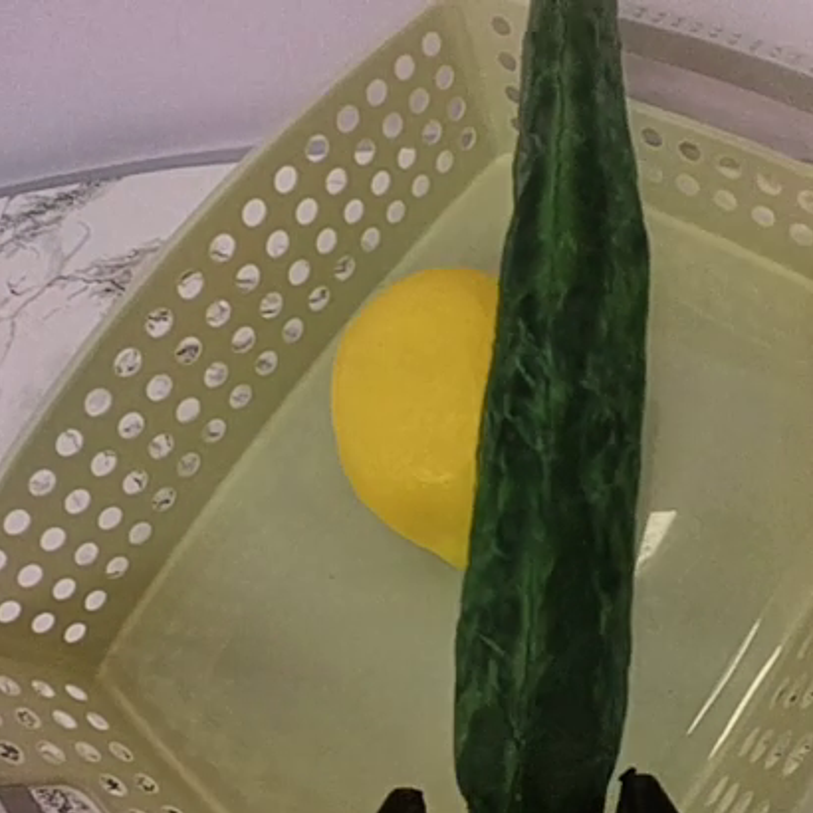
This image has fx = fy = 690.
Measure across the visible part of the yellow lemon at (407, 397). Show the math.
Real size ~ 7.0 cm
Edges: (392, 528), (423, 272)
Size in pixels = sqrt((423 - 392)**2 + (528 - 272)**2) = 258 px
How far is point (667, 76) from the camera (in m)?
0.187
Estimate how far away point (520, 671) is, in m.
0.085
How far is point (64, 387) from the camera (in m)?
0.165
